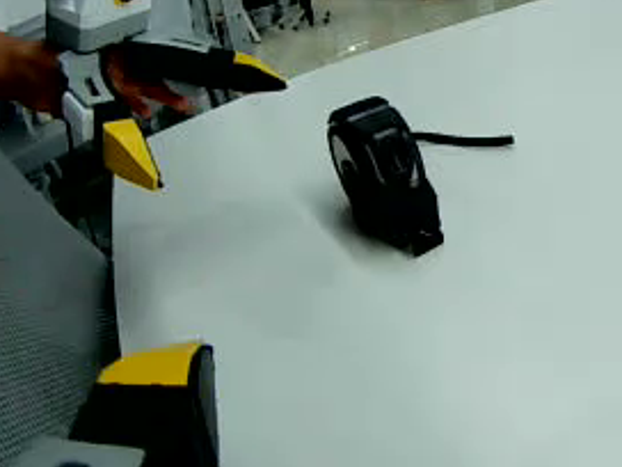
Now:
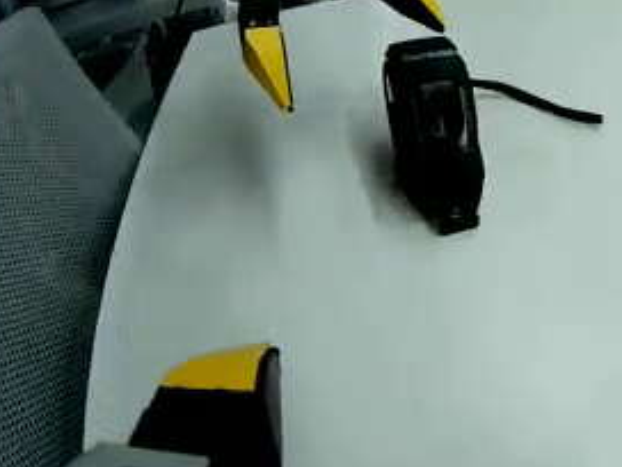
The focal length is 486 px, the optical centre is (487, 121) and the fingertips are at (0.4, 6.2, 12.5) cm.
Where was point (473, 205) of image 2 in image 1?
[436, 225]
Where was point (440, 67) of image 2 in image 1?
[382, 119]
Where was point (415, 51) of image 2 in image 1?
[356, 111]
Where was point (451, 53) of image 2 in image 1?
[386, 107]
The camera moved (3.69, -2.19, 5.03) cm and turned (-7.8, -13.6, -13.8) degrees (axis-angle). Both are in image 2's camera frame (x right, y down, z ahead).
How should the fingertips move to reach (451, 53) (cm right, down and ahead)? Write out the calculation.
Match in image 1: (386, 107)
Lens distortion: small
With the camera's turn undone = (386, 107) rotated by (7.8, 13.6, 13.8) degrees = (515, 31)
Disparity in x = 515 - 451 = 64 px
Pixels from centre = 515 - 487 = 28 px
Depth = (focal length * move right - pixels from centre * move ahead) / disparity = (486 * 3.69 - 28 * 5.03) / 64 = (1793.34 - 140.84) / 64 = 1652.5 / 64 = 25.8 cm
Right of the camera = (x - centre x) * depth / focal length = (451 - 487) * 25.8 / 486 = -1.9 cm
Down from the camera = (y - centre y) * depth / focal length = (53 - 121) * 25.8 / 486 = -3.6 cm
From the fingertips = (right, down, depth) - fingertips = (-1.9, -3.6, 25.8) - (0.4, 6.2, 12.5) = (-2.3, -9.8, 13.3) cm
Would the fingertips close on that exact spot? no
